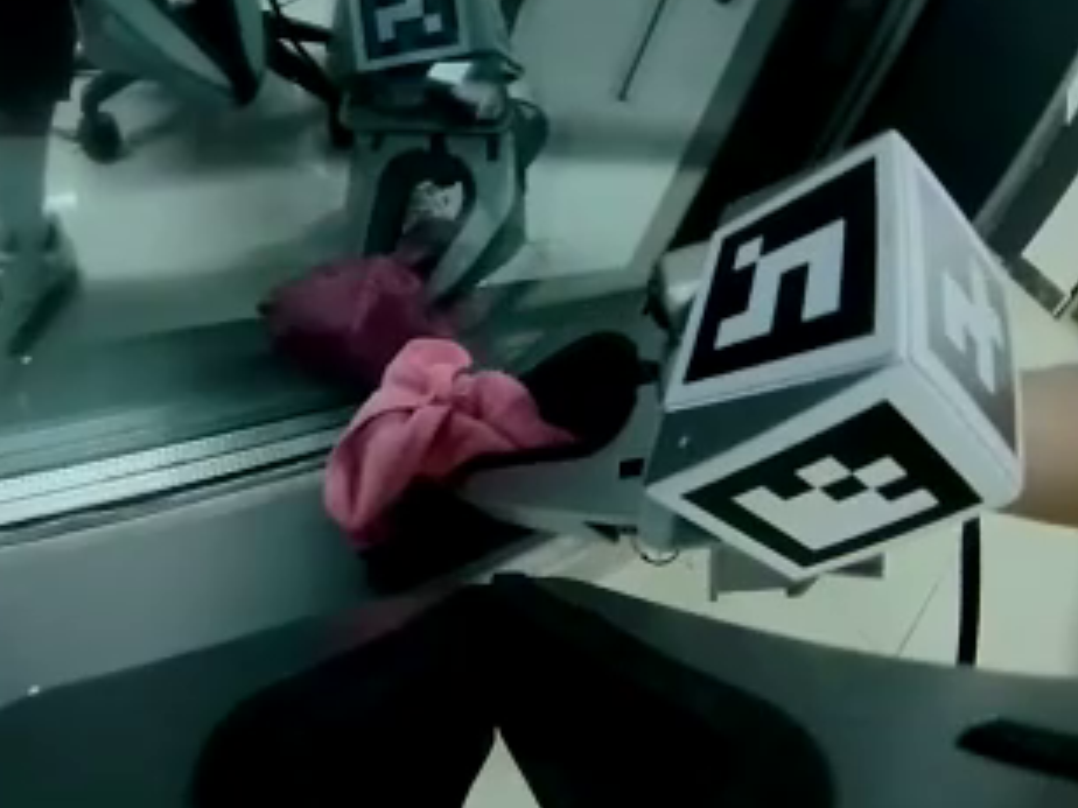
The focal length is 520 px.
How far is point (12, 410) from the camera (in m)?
0.192
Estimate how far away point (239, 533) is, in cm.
19.7
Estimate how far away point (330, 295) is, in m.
0.242
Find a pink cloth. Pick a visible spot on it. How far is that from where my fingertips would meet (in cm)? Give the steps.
Where the fingertips would meet: at (521, 572), depth: about 11.0 cm
Pink cloth: at (435, 414), depth: about 20.3 cm
Forward = object depth - fingertip depth = 20.3 - 11.0 = 9.3 cm
Right of the fingertips: about -2.7 cm
Down from the fingertips: about -2.1 cm
Total distance = sqrt(forward^2 + right^2 + down^2) = sqrt(9.3^2 + (-2.7)^2 + (-2.1)^2) = 9.9 cm
